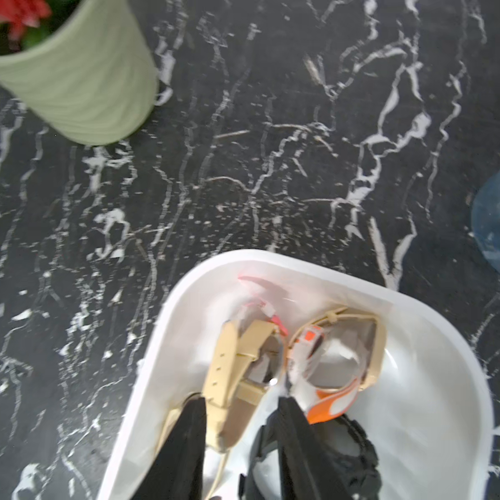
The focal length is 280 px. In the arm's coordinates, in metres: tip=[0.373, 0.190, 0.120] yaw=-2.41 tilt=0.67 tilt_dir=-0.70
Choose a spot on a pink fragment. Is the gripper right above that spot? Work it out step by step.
Pink fragment: pixel (275, 320)
Where the gripper would land: (266, 367)
Gap right in the picture ~ 0.006 m
Gap up in the picture ~ 0.027 m
Picture right, in the arm's axes = (cos(yaw), sin(yaw)) = (cos(-2.41), sin(-2.41)) = (-0.744, -0.668)
Picture up, in the arm's axes = (-sin(yaw), cos(yaw)) = (0.668, -0.744)
Move = gap right * picture right + gap up * picture up = 0.006 * (-0.744, -0.668) + 0.027 * (0.668, -0.744) = (0.014, -0.024) m
Goal = tip + move = (0.373, 0.190) + (0.014, -0.024) = (0.387, 0.166) m
Distance to move = sqrt(0.014**2 + (-0.024)**2) = 0.028 m
Lined up (within 0.02 m)? 0.028 >= 0.02, so no
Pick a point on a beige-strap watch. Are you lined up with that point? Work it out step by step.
Beige-strap watch: pixel (226, 368)
Where the gripper would land: (266, 367)
Gap right in the picture ~ -0.020 m
Gap up in the picture ~ 0.005 m
Picture right, in the arm's axes = (cos(yaw), sin(yaw)) = (cos(-2.41), sin(-2.41)) = (-0.744, -0.668)
Picture up, in the arm's axes = (-sin(yaw), cos(yaw)) = (0.668, -0.744)
Move = gap right * picture right + gap up * picture up = -0.020 * (-0.744, -0.668) + 0.005 * (0.668, -0.744) = (0.018, 0.010) m
Goal = tip + move = (0.373, 0.190) + (0.018, 0.010) = (0.391, 0.200) m
Distance to move = sqrt(0.018**2 + 0.010**2) = 0.021 m
Lined up (within 0.02 m)? 0.021 >= 0.02, so no
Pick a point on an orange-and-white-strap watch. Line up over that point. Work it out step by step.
Orange-and-white-strap watch: pixel (326, 400)
Where the gripper would land: (266, 367)
Gap right in the picture ~ 0.035 m
Gap up in the picture ~ -0.014 m
Picture right, in the arm's axes = (cos(yaw), sin(yaw)) = (cos(-2.41), sin(-2.41)) = (-0.744, -0.668)
Picture up, in the arm's axes = (-sin(yaw), cos(yaw)) = (0.668, -0.744)
Move = gap right * picture right + gap up * picture up = 0.035 * (-0.744, -0.668) + (-0.014) * (0.668, -0.744) = (-0.035, -0.013) m
Goal = tip + move = (0.373, 0.190) + (-0.035, -0.013) = (0.338, 0.177) m
Distance to move = sqrt((-0.035)**2 + (-0.013)**2) = 0.037 m
Lined up before the move (within 0.02 m)? 0.037 >= 0.02, so no
